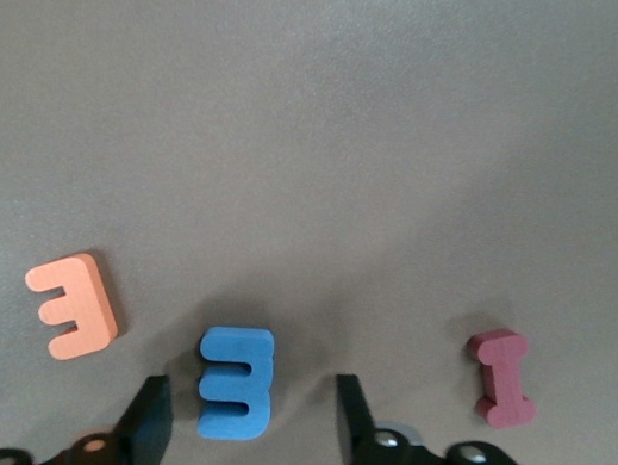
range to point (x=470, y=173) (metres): 0.157
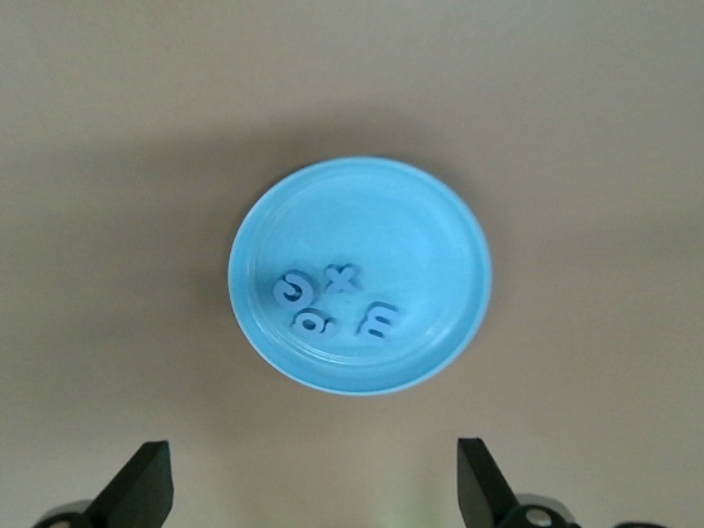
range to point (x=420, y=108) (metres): 0.339
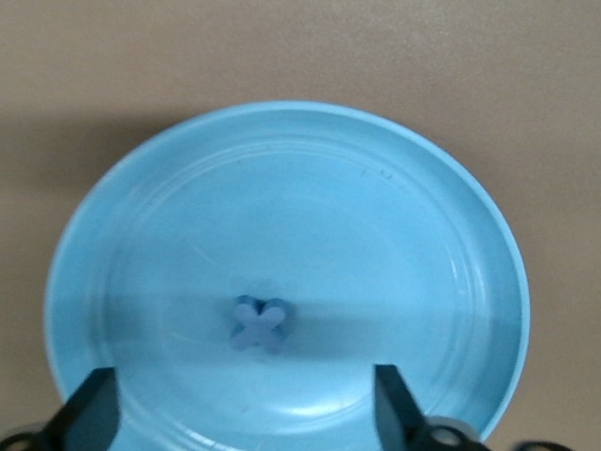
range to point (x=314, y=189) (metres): 0.188
